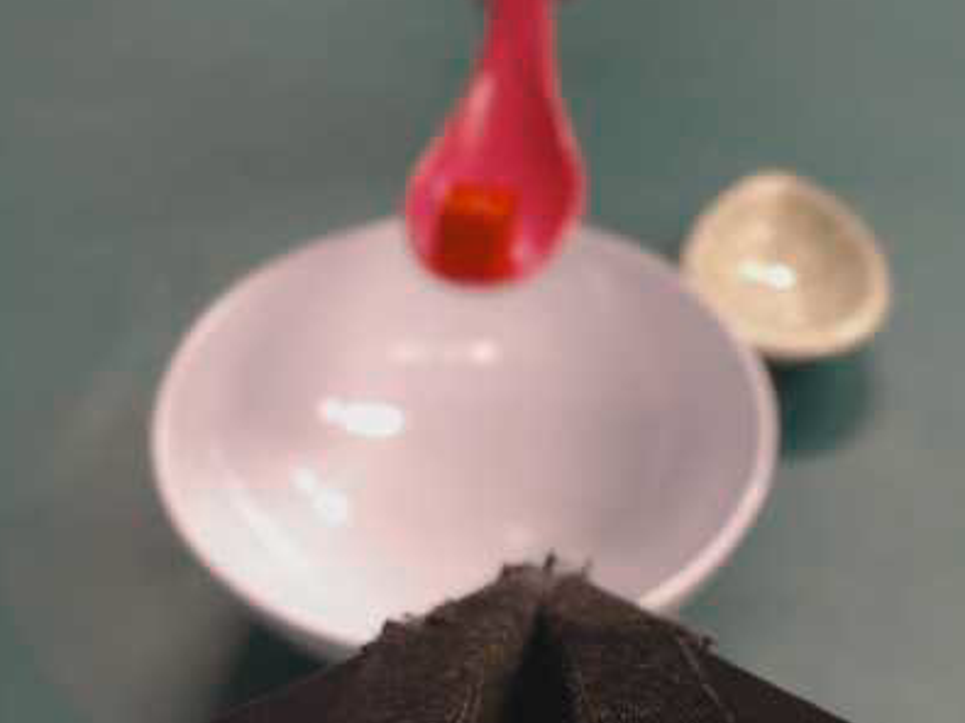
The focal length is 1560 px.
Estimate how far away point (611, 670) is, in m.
0.09
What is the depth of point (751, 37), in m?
0.54
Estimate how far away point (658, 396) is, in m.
0.40
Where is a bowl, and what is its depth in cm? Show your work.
Position in the image: (306, 531)
Endpoints: (152, 461), (767, 383)
Size in the image = sqrt((767 - 152)^2 + (461 - 383)^2) = 620 px
Actual size ≈ 14.6 cm
Distance = focal length * actual size / size in the image = 1560 * 14.6 / 620 = 36.7 cm
